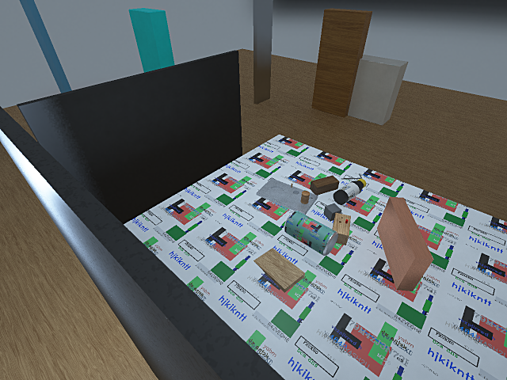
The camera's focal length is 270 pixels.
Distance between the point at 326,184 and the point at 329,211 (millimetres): 119 mm
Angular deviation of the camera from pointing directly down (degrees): 51 deg
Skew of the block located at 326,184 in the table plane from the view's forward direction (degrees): 68 deg
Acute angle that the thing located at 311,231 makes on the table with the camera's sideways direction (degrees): 41 deg
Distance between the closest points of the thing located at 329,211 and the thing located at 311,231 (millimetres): 66 mm
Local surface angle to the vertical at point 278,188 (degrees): 84 deg
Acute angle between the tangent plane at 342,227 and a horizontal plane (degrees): 2 deg
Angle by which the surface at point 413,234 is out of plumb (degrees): 90 deg
